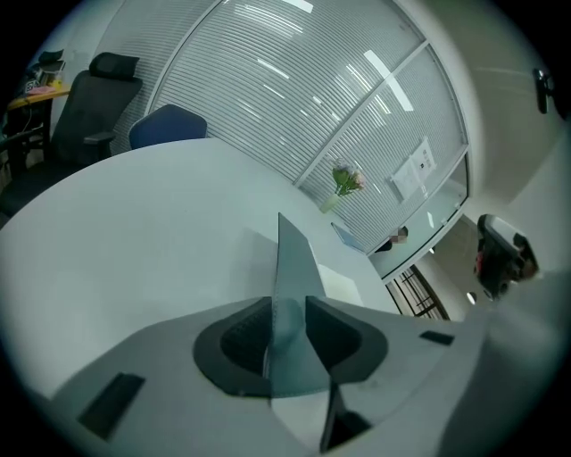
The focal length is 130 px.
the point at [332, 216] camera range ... 84.1 cm
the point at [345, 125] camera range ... 61.7 cm
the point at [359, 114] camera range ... 58.3 cm
